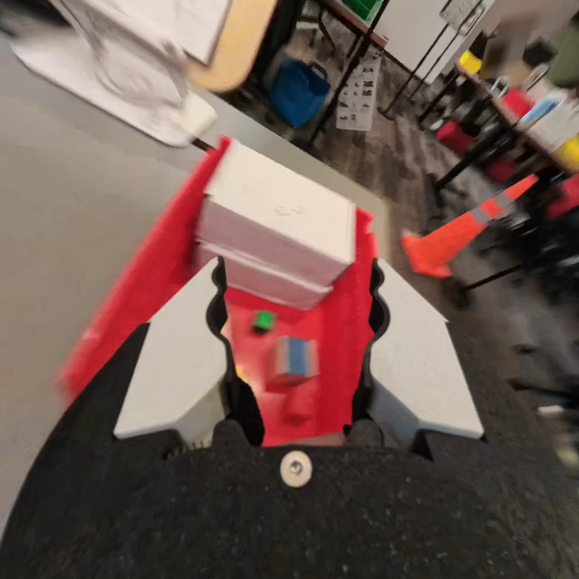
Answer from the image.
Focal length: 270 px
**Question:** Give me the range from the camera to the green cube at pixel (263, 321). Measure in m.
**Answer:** Around 0.300 m.

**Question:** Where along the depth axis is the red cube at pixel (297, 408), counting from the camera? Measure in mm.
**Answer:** Around 260 mm.

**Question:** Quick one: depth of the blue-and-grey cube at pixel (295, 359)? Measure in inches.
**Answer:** Around 10.7 in.

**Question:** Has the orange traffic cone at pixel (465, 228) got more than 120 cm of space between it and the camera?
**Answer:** Yes.

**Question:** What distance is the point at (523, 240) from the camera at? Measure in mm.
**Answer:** Around 2506 mm.

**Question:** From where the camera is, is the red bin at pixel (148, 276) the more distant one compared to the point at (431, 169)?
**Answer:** No.

